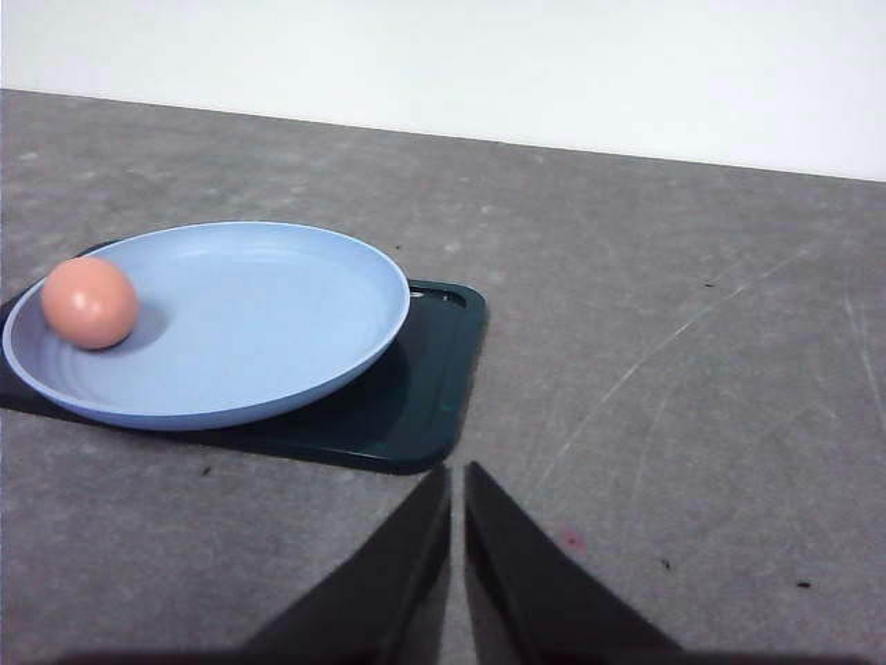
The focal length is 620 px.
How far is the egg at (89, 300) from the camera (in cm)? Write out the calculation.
True size: about 4.9 cm
Edges: (89, 256), (89, 348)
Size in pixels = 348 - 256 = 92 px
Distance = focal length * true size / size in pixels = 620 * 4.9 / 92 = 33.0 cm
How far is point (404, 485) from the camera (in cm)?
27.2
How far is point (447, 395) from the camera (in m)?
0.314
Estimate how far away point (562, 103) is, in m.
0.666
